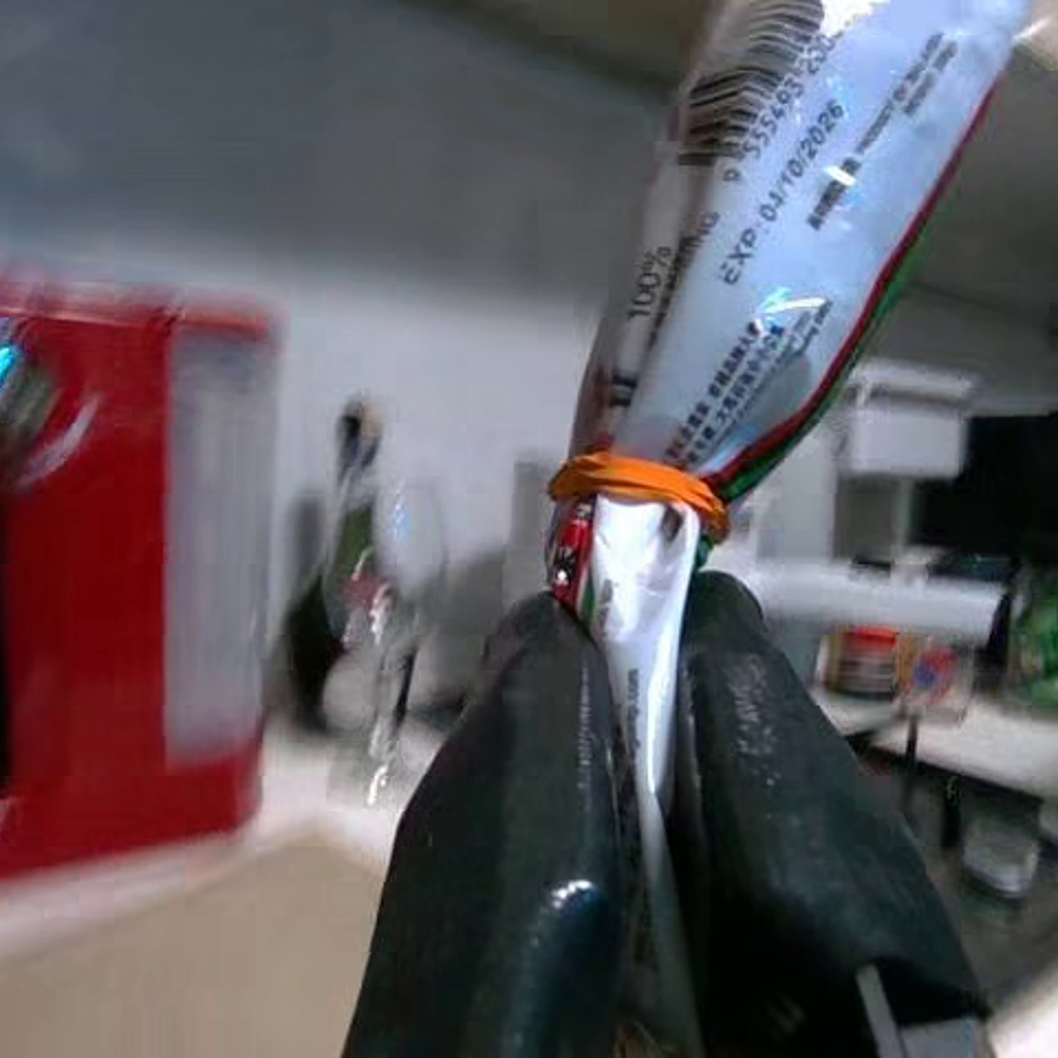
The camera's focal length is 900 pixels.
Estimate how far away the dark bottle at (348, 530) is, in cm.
61.2
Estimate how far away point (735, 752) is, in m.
0.066
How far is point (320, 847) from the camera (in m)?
0.482
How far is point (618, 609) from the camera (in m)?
0.081
